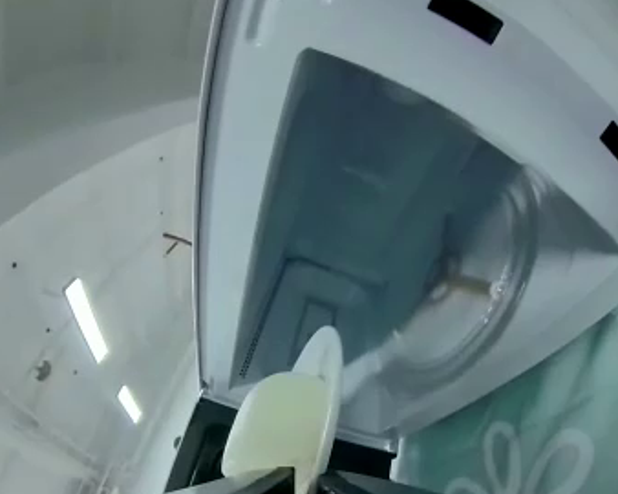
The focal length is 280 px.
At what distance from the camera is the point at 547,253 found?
0.156 metres

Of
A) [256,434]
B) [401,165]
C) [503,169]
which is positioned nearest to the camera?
[256,434]

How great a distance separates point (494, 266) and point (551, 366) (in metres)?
0.090

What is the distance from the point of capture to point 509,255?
190 millimetres

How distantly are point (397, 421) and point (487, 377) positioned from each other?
0.107 m

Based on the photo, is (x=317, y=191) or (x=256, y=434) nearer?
(x=256, y=434)

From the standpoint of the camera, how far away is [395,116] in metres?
0.324

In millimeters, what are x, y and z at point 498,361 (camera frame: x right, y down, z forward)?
(140, 75, 164)

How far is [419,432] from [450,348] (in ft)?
0.362

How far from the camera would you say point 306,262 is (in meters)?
0.439

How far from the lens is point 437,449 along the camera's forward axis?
206 millimetres

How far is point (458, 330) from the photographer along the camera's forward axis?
0.210 metres

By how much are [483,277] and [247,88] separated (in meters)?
0.214

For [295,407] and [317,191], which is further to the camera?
[317,191]

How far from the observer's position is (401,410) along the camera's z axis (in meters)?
0.225

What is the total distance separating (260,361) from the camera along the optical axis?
285 mm

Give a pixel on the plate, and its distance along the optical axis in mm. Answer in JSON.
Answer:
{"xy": [280, 414], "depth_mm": 118}

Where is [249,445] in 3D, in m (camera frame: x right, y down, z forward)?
(-0.032, 0.099, 0.114)
